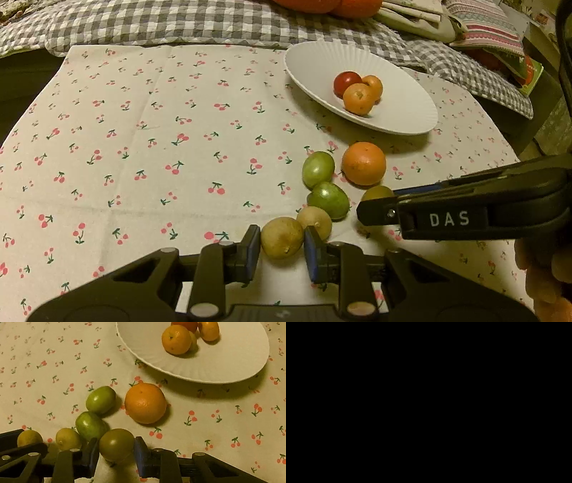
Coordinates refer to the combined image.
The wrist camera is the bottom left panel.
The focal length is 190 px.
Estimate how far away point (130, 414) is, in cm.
18.8
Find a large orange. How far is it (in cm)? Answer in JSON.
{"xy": [145, 403], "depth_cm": 17.6}
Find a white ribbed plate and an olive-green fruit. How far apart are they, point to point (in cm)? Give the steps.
White ribbed plate: at (241, 362), depth ≈ 18.8 cm
Olive-green fruit: at (116, 444), depth ≈ 13.5 cm
Offset across the image ≈ 16.6 cm
Depth offset = 18.8 - 13.5 = 5.3 cm
Distance = √(offset across the image² + depth offset²) = √(16.6² + 5.3²) = 17.4 cm
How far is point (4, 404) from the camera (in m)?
0.239
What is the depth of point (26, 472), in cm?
6.9
